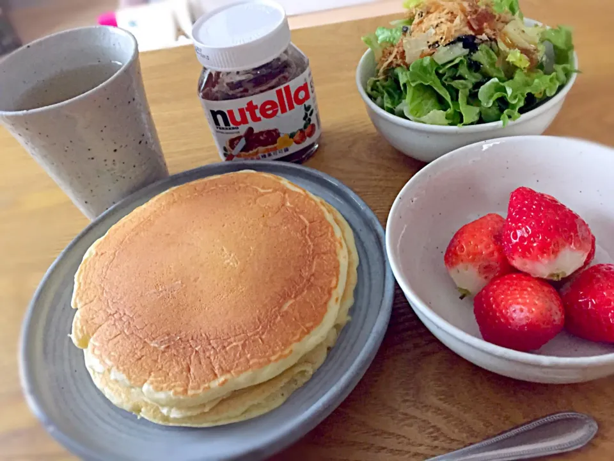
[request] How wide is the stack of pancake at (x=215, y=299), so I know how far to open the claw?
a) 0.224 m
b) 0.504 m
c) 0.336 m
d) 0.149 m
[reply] d) 0.149 m
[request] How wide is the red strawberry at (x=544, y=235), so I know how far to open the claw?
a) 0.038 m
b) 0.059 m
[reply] a) 0.038 m
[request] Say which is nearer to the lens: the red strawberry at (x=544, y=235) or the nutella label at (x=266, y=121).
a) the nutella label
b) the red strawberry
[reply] b) the red strawberry
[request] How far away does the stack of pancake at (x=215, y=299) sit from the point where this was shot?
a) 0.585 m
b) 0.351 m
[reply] b) 0.351 m
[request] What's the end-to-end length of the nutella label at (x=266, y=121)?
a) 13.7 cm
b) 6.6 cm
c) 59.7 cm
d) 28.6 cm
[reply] b) 6.6 cm
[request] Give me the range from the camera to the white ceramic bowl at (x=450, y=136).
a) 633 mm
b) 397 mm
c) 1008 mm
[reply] b) 397 mm
